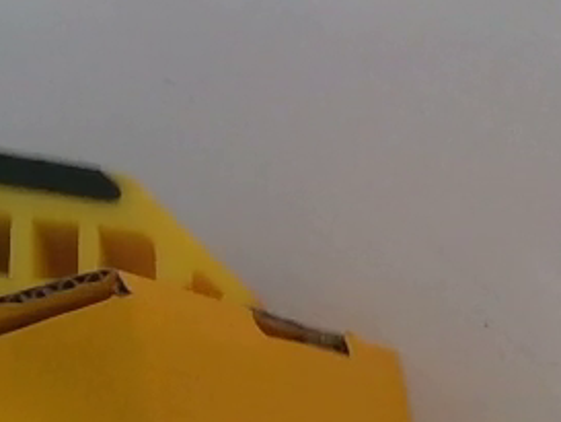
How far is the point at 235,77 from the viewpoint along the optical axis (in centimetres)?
22.8

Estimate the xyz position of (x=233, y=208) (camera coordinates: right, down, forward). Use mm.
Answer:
(-12, 0, 217)

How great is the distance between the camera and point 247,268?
0.690ft

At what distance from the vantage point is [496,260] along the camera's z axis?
0.589 ft

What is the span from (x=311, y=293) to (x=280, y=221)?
2.2 centimetres

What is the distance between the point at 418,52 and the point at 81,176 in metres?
0.097

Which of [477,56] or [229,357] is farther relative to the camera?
[477,56]

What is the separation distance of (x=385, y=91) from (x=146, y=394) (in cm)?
12.5

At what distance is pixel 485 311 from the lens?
0.583ft

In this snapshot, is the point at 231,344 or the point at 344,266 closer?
the point at 231,344

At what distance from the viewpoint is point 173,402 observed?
10.3 centimetres

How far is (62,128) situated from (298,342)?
14.2cm

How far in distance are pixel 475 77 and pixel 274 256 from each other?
0.219ft

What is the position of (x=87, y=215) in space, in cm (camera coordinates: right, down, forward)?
(-3.2, 0.1, 13.7)

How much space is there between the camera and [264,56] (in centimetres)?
22.5

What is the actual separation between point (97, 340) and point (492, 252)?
106 mm

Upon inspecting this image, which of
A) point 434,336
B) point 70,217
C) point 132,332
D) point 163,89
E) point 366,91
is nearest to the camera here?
point 132,332

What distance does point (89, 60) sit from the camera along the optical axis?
0.256 m

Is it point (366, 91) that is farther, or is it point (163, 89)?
point (163, 89)

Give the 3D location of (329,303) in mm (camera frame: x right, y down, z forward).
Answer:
(12, 23, 197)

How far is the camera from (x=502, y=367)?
17.3 centimetres

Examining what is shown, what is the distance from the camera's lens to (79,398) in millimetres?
102

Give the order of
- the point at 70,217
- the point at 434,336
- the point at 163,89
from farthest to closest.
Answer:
the point at 163,89 > the point at 434,336 > the point at 70,217
